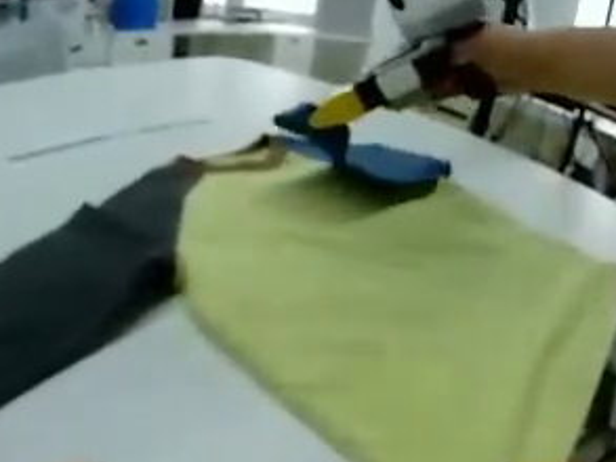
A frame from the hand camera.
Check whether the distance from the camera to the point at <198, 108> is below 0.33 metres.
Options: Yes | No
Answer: No
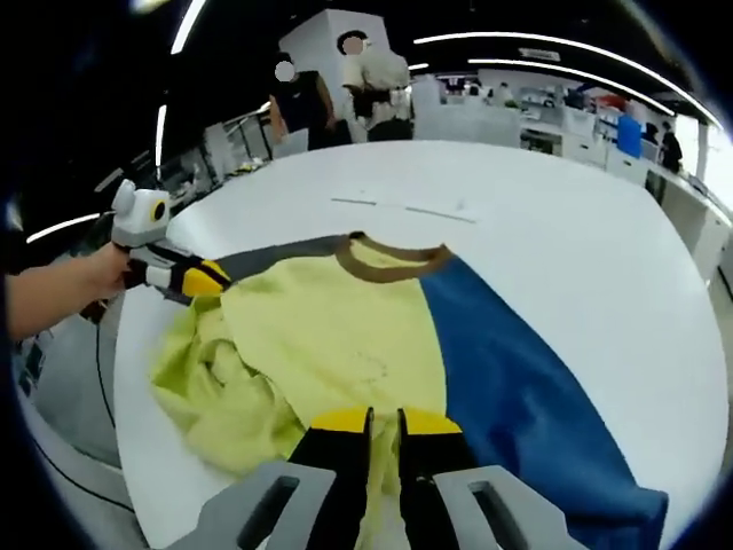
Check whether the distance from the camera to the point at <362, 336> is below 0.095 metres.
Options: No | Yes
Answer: No
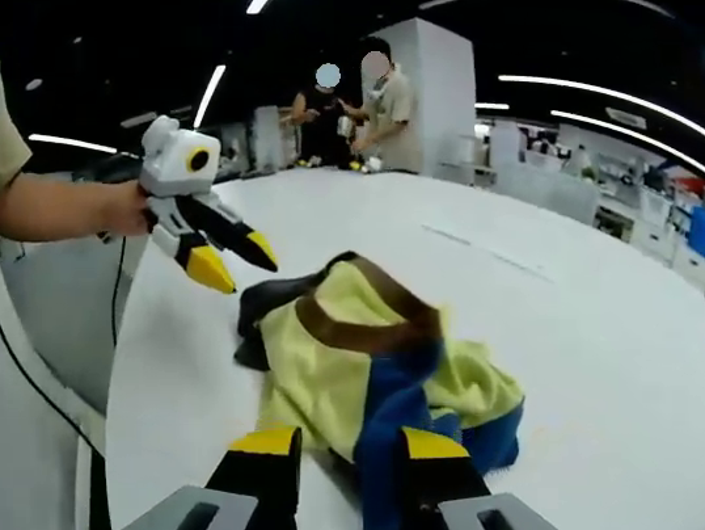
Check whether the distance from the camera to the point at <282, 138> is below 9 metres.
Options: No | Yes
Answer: Yes
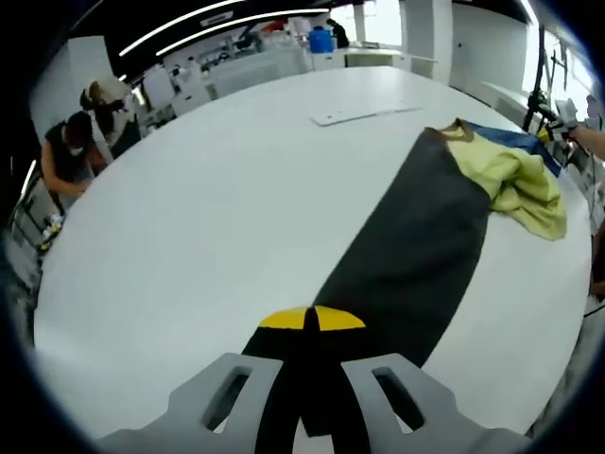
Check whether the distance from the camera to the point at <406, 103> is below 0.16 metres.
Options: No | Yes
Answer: No
